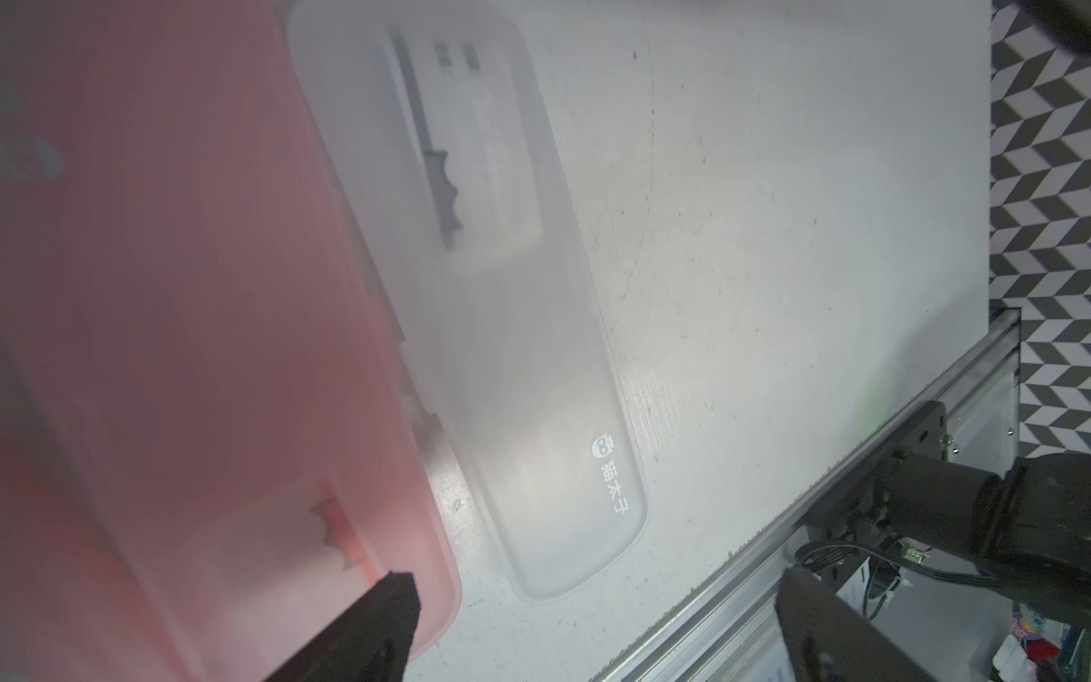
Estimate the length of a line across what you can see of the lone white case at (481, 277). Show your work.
Real span ≈ 8.6 cm
Opposite edges: (393, 311), (581, 241)
Apparent span = √((581 − 393)² + (311 − 241)²) = 201 px
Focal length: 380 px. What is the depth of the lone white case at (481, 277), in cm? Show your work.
Depth = focal length × real span ÷ apparent span = 380 × 8.6 ÷ 201 = 16.3 cm
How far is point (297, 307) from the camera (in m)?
0.128
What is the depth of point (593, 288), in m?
0.183
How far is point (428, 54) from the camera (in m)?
0.141
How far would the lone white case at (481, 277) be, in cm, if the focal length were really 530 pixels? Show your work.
Depth = focal length × real span ÷ apparent span = 530 × 8.6 ÷ 201 = 22.7 cm
